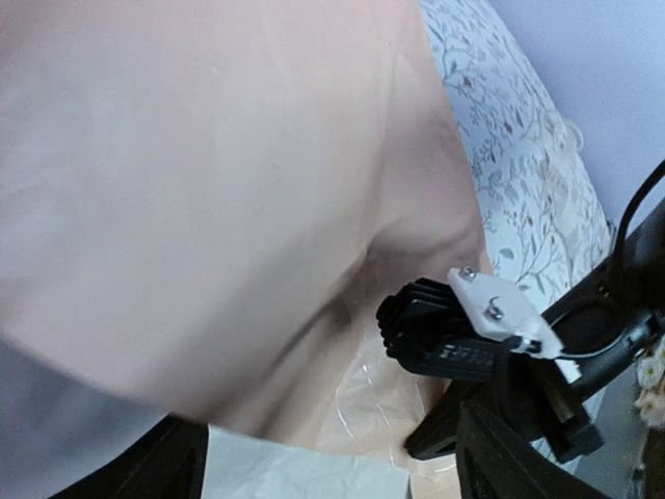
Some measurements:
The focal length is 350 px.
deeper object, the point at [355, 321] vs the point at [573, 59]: the point at [573, 59]
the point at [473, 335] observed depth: 11.2 centimeters
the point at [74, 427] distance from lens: 11.1 centimeters
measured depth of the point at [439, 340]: 11.1 centimeters
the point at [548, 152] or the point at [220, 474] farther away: the point at [548, 152]
